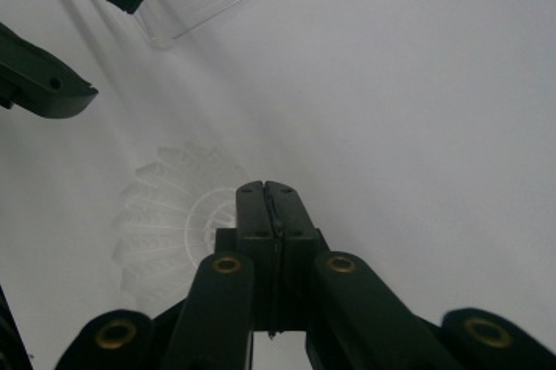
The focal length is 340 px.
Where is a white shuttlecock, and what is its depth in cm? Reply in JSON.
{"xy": [178, 199], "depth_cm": 21.1}
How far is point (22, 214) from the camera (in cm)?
21.6
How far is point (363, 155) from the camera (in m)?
0.214
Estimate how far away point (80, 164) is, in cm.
22.3
